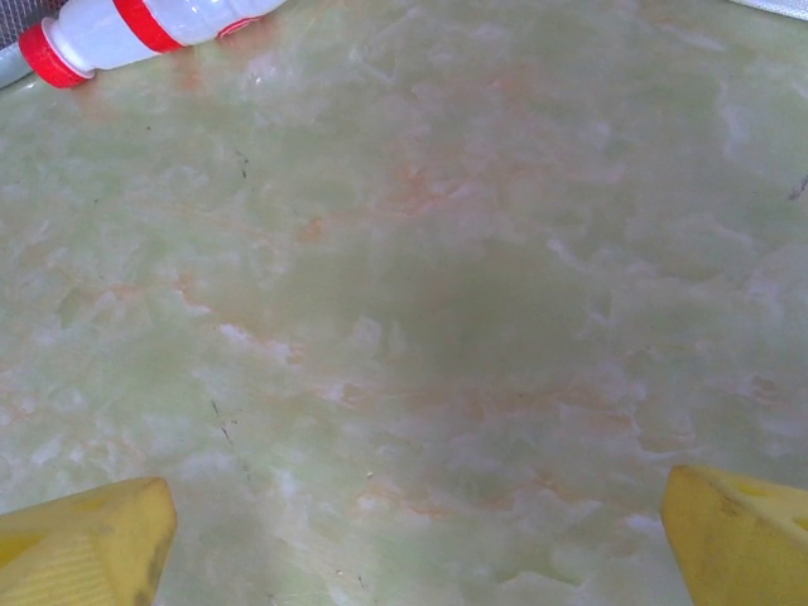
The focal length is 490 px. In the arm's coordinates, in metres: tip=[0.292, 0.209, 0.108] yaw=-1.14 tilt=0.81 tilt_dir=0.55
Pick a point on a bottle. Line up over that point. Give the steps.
Bottle: at (96, 34)
Spot straight below the gripper: (450, 495)
Gap right in the image ≈ -0.160 m
Gap up in the image ≈ 0.213 m
Image right, in the arm's axes = (cos(yaw), sin(yaw)) = (cos(-1.14), sin(-1.14)) = (0.418, -0.909)
Image up, in the arm's axes = (-sin(yaw), cos(yaw)) = (0.909, 0.418)
Move = gap right × image right + gap up × image up = -0.160 × (0.418, -0.909) + 0.213 × (0.909, 0.418) = (0.127, 0.234) m
Goal = tip + move = (0.292, 0.209) + (0.127, 0.234) = (0.419, 0.443) m
Length of the move = √(0.127² + 0.234²) = 0.266 m
Lined up to begin with (within 0.02 m)? 0.266 ≥ 0.02, so no
